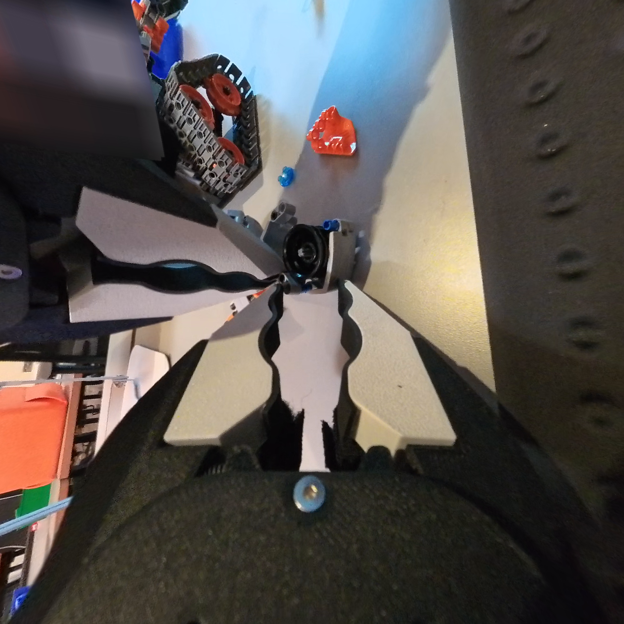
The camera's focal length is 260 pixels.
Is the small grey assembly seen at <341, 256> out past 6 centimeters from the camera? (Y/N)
Y.
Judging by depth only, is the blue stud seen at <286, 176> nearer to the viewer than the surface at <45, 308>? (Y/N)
N.
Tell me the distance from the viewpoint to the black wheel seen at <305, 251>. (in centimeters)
About 14.8 centimeters.
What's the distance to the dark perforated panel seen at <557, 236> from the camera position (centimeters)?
About 8.7 centimeters.
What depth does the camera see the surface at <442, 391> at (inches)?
About 2.9 inches.
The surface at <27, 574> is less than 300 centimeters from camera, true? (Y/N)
Y.
